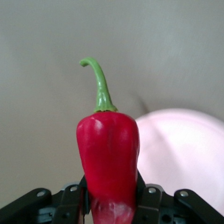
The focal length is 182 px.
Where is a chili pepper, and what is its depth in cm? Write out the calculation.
Location: (108, 158)
Edges: (77, 140), (139, 140)
Apparent size = 139 - 77 = 62 px
True size ≈ 4.0 cm
Distance = focal length · true size / apparent size = 182 · 4.0 / 62 = 11.7 cm
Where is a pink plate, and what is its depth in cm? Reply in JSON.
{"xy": [198, 163], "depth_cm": 24.0}
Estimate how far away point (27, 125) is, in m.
0.349
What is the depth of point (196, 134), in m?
0.238
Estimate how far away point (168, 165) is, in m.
0.254
